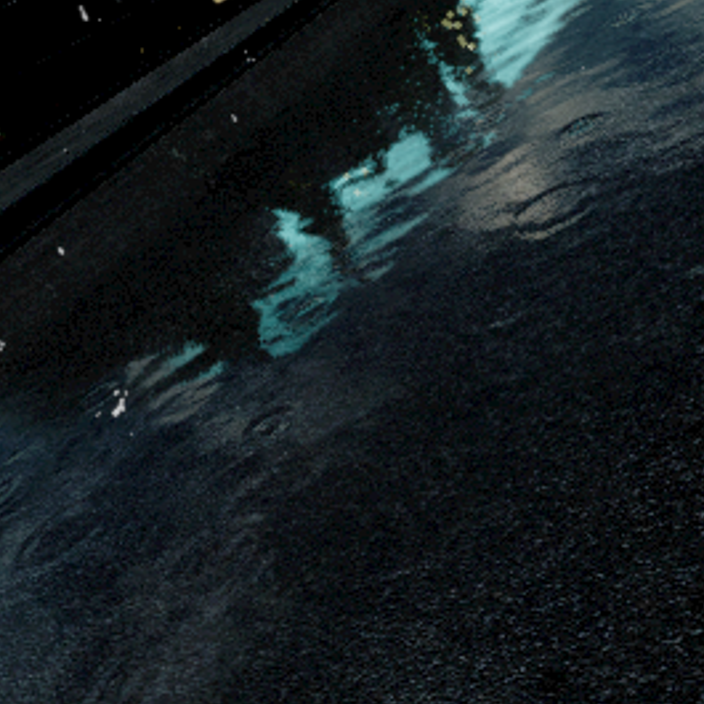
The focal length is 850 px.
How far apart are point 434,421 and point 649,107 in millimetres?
1624

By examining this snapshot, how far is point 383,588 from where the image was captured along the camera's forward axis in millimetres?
1543

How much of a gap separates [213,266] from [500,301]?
2153mm

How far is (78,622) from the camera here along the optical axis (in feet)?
6.72

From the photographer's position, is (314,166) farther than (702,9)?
Yes

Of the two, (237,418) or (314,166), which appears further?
(314,166)

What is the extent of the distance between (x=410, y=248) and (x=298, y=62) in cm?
707

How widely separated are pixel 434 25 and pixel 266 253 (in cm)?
386

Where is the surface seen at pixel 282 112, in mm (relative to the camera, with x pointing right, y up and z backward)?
(-477, 1859, -7069)

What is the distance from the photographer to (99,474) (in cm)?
275

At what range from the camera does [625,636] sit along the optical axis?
1152mm

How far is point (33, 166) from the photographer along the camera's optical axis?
483 inches

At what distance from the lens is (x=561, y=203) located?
260 cm

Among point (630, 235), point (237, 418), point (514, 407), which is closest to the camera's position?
point (514, 407)

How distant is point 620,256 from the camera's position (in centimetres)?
212

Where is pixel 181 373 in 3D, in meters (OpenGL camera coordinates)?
(-0.57, -0.09, -3.13)

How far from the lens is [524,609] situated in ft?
4.28

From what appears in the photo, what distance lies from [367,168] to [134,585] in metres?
2.64

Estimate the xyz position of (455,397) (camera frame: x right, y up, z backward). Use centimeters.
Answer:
(25, -11, -198)

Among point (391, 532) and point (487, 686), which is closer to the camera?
point (487, 686)

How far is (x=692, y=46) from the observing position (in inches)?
126

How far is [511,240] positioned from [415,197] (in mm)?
920

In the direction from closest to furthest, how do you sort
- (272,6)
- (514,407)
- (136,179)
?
(514,407) → (136,179) → (272,6)
